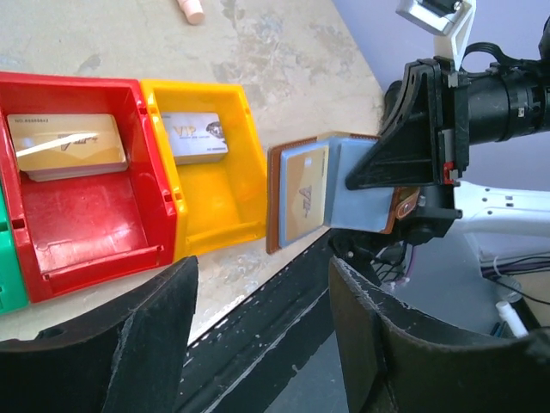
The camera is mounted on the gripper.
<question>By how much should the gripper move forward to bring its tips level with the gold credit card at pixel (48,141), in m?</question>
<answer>The along-axis distance from the fingertips to the gold credit card at pixel (48,141) works out to 0.171 metres.</answer>
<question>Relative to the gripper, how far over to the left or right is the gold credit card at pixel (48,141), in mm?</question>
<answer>I need to move sideways to line up with the gold credit card at pixel (48,141), and the move is 204 millimetres to the left.</answer>
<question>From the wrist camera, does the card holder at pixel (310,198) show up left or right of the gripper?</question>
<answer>Relative to the gripper, the card holder at pixel (310,198) is on the right.</answer>
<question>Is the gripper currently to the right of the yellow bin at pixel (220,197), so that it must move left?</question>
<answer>yes</answer>
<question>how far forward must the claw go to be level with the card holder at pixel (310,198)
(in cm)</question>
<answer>Projected onto the approach axis, the distance from the fingertips to the card holder at pixel (310,198) comes to 13.8 centimetres.</answer>
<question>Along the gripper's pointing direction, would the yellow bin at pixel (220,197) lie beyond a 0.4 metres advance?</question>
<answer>no</answer>
